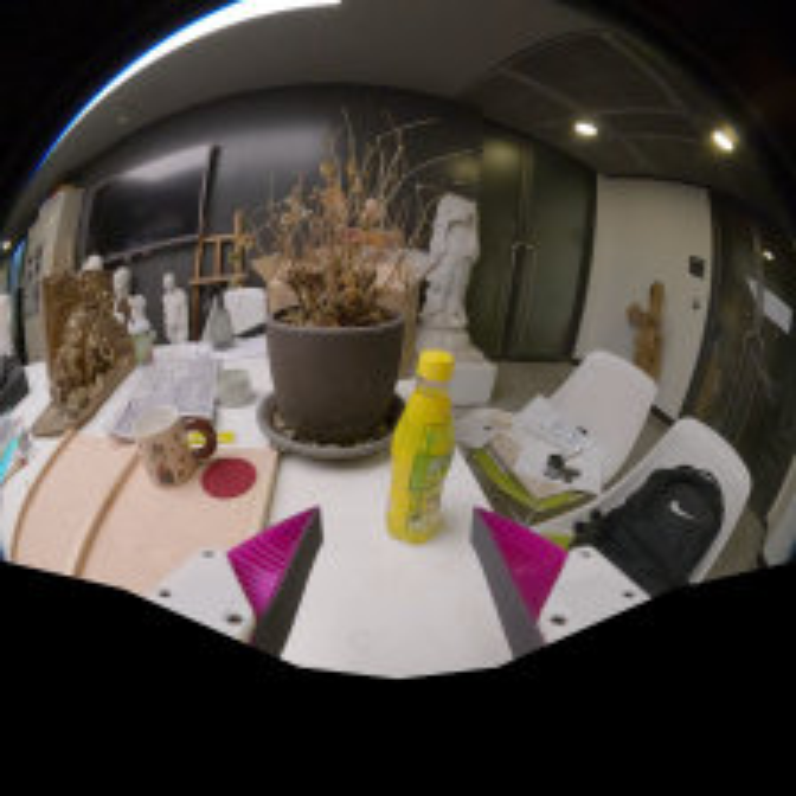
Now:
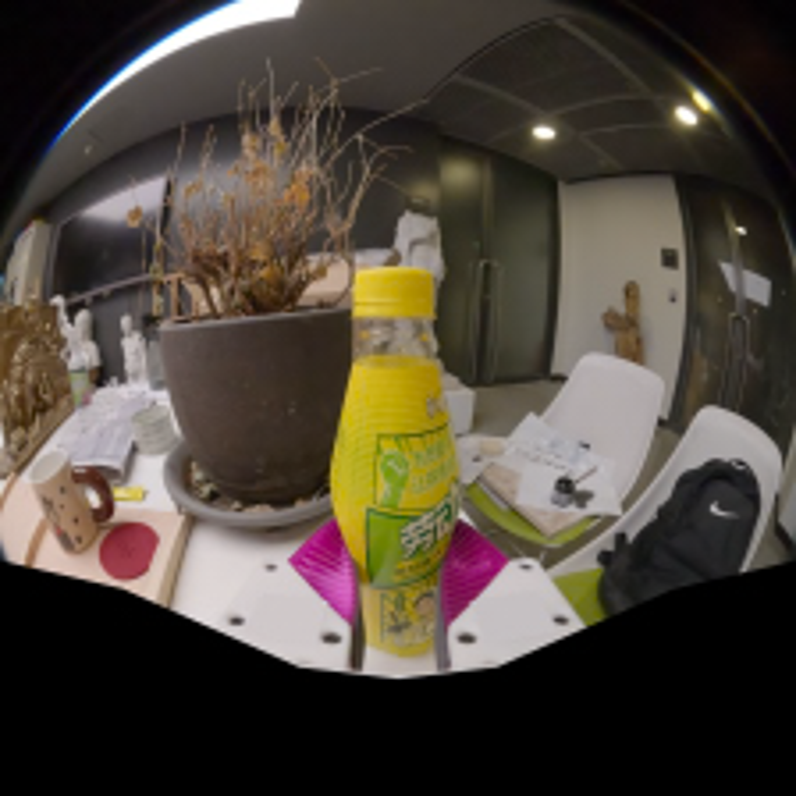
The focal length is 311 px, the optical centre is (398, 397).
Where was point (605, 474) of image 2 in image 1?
[596, 458]
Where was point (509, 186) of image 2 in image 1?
[549, 173]
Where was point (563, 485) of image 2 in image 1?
[554, 460]
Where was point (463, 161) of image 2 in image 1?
[505, 144]
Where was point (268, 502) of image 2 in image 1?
[336, 442]
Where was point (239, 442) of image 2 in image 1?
[329, 403]
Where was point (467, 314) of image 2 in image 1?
[498, 291]
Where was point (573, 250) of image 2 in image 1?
[606, 242]
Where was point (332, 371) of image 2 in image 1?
[390, 362]
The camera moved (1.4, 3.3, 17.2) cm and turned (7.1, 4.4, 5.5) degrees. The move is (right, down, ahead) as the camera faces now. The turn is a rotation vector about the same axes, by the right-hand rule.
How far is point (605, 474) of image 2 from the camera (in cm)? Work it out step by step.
Match in image 1: (596, 458)
Lens distortion: too large to triangulate
Estimated depth ~ 78.3 cm
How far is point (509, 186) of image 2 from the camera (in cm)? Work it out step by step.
Match in image 1: (549, 173)
Lens distortion: too large to triangulate
Estimated depth ~ 265.3 cm
